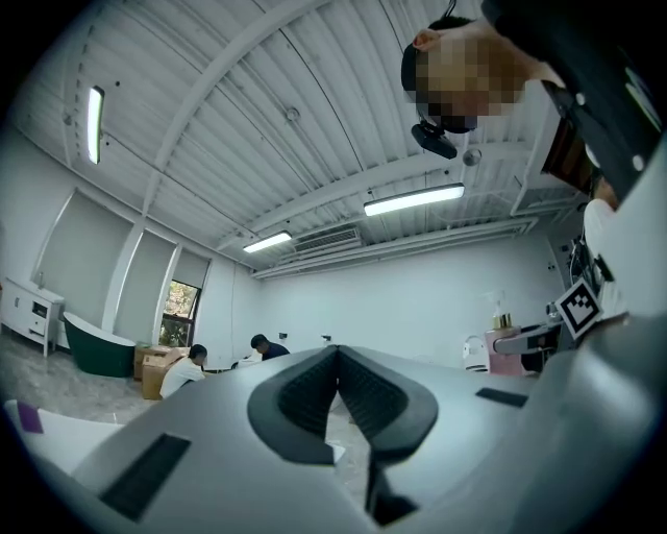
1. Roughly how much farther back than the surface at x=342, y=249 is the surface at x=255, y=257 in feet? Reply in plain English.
2.9 feet farther.
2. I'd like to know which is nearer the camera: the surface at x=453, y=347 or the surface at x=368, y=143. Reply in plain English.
It's the surface at x=368, y=143.
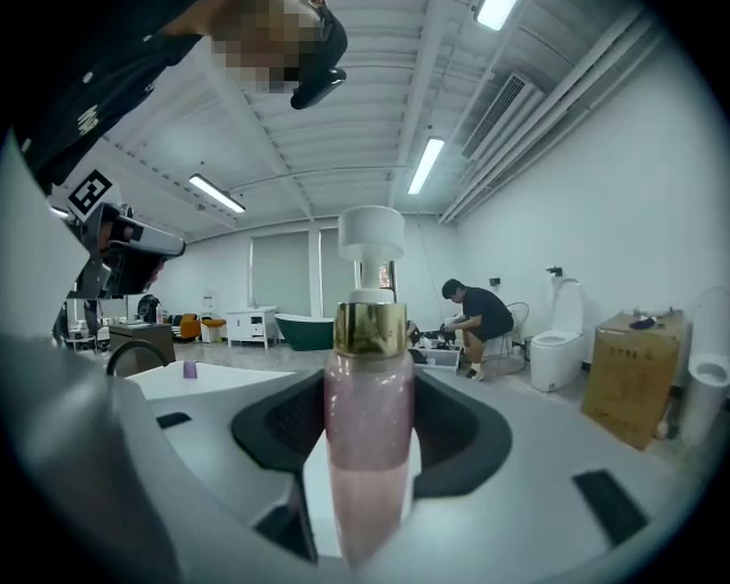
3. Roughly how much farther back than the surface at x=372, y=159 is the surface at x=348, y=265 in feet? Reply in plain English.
5.3 feet farther.
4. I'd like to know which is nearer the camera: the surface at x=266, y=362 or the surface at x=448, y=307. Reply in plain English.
It's the surface at x=266, y=362.
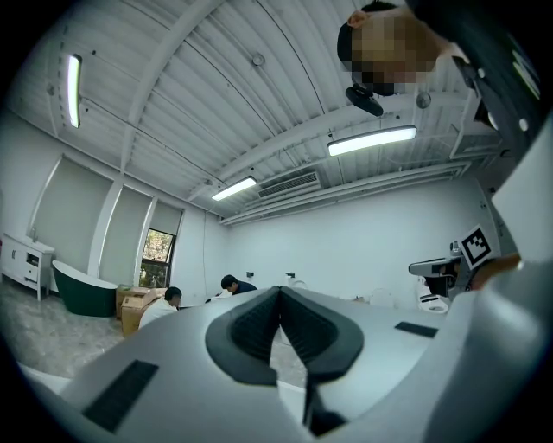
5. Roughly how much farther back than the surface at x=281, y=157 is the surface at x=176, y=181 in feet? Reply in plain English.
1.7 feet farther.
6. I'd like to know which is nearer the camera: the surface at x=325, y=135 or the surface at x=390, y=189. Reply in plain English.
It's the surface at x=325, y=135.
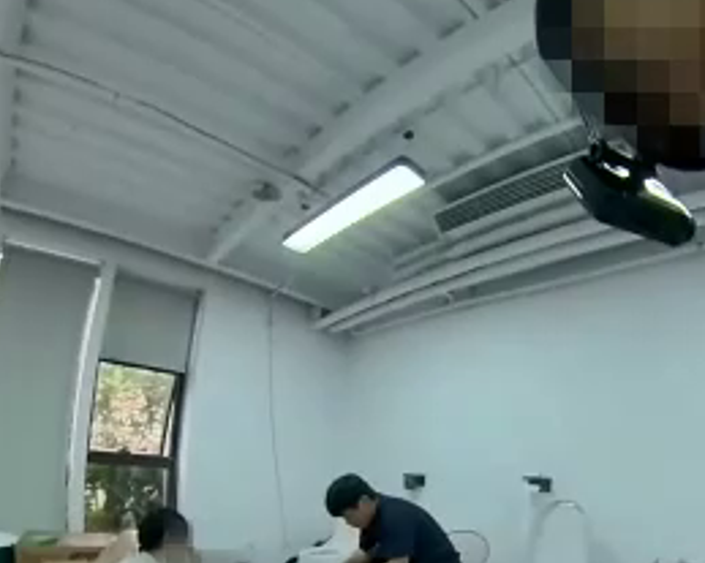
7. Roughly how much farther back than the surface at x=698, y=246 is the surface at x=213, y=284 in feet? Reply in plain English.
6.2 feet farther.
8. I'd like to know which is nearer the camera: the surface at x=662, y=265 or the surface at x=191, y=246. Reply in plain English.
It's the surface at x=662, y=265.
